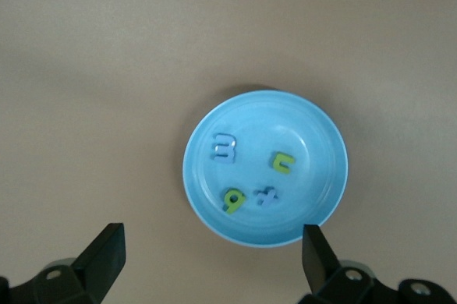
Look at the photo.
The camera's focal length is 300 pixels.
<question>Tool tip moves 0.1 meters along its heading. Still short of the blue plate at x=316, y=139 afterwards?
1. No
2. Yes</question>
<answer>2</answer>
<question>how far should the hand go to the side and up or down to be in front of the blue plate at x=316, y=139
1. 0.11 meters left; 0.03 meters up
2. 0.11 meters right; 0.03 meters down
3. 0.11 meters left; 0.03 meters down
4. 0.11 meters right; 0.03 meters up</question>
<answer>4</answer>
